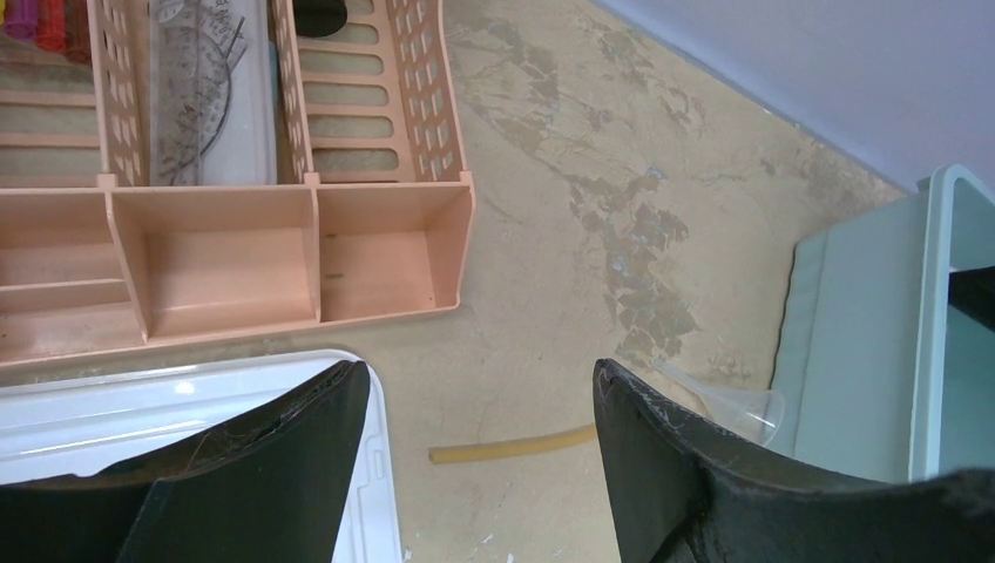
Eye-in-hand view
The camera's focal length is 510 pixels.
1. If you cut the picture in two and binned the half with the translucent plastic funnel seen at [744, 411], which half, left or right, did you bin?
Right.
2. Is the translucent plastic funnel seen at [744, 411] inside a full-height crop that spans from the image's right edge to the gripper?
Yes.
